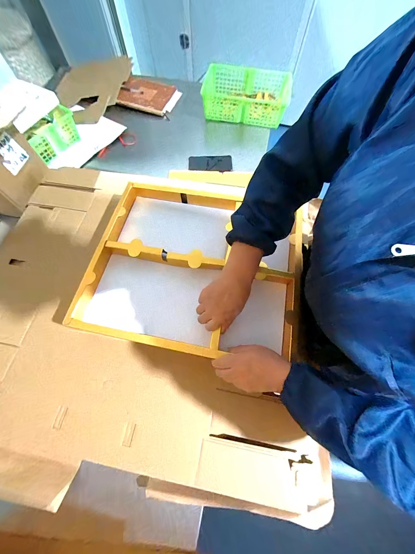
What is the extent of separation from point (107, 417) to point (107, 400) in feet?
0.099

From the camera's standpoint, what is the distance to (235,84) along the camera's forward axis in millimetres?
943

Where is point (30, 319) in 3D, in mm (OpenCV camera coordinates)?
(-412, 98, 506)

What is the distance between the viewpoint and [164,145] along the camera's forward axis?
908 millimetres

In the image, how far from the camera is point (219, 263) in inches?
19.01

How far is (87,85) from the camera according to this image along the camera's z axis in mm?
1070

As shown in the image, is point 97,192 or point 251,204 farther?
point 97,192

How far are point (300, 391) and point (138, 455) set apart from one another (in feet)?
1.063

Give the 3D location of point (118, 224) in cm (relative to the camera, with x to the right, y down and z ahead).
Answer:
(-21.7, -12.8, 53.1)

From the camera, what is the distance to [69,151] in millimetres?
819

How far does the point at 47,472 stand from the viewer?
451 millimetres

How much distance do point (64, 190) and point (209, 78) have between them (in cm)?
77.2

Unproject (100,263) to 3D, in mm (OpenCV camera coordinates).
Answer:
(-239, -30, 484)

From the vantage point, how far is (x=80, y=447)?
0.410m

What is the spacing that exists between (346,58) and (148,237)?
1.996m

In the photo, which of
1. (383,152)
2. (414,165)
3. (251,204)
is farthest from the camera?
(251,204)

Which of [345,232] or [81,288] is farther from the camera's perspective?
[81,288]

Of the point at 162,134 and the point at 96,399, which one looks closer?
the point at 96,399

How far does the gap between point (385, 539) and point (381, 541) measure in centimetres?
2.1

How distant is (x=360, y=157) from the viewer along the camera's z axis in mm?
225

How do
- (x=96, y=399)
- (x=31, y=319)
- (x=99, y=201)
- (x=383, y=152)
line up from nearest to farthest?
(x=383, y=152) → (x=96, y=399) → (x=31, y=319) → (x=99, y=201)

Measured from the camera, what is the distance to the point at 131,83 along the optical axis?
38.08 inches

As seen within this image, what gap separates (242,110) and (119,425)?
3.549ft
